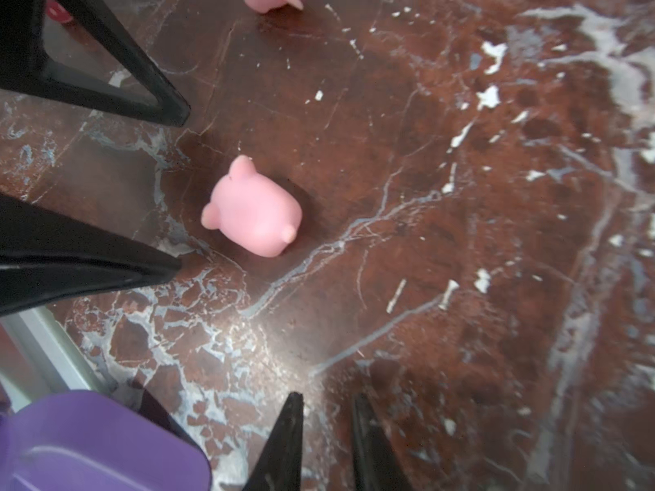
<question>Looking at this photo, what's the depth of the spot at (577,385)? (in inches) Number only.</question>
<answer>4.1</answer>
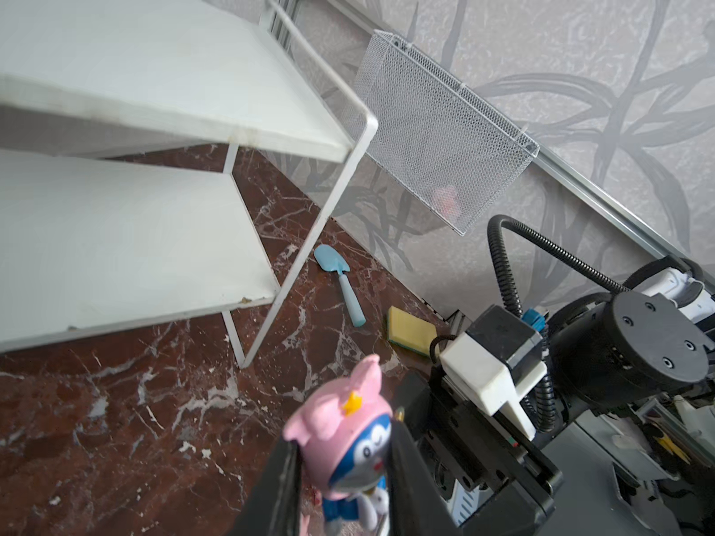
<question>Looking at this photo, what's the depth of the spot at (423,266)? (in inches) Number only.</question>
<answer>31.1</answer>
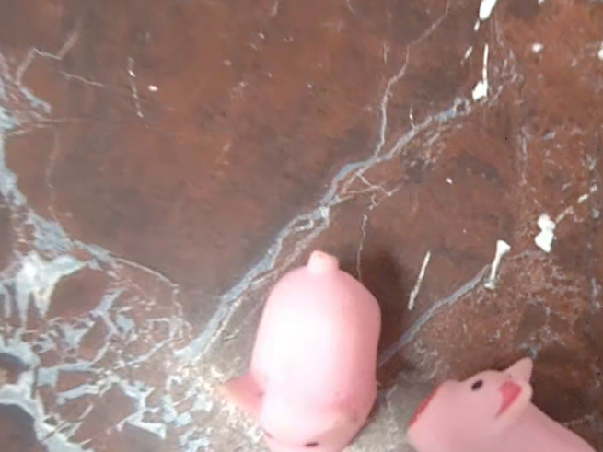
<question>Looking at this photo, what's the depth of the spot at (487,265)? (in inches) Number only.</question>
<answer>6.3</answer>
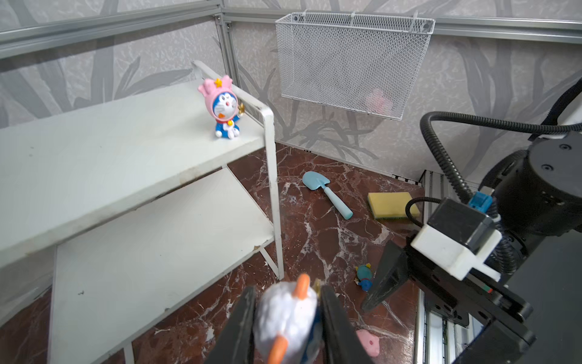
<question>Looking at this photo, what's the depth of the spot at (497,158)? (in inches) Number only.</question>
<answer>21.8</answer>
